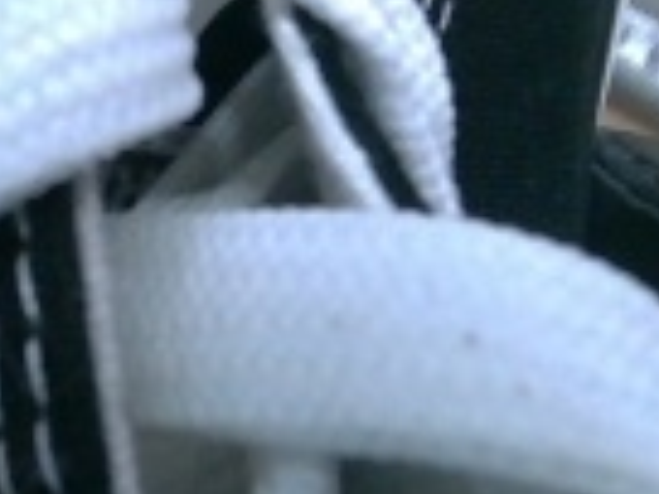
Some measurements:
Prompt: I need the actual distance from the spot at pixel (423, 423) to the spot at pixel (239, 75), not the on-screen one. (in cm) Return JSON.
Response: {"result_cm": 2.3}

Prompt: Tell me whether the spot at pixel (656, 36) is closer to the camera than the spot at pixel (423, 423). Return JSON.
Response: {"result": false}

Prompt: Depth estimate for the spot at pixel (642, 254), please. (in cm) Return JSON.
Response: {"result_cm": 8.8}

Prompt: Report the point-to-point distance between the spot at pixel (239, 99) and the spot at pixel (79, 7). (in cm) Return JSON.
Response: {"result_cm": 1.5}

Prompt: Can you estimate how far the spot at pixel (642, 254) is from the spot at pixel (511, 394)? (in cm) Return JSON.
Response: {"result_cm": 3.5}

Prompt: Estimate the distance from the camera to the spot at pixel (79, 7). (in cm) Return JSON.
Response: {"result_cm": 5.1}

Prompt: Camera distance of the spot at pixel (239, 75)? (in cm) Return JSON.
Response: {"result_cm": 6.4}

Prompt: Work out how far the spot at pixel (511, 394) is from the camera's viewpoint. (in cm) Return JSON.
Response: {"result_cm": 5.6}

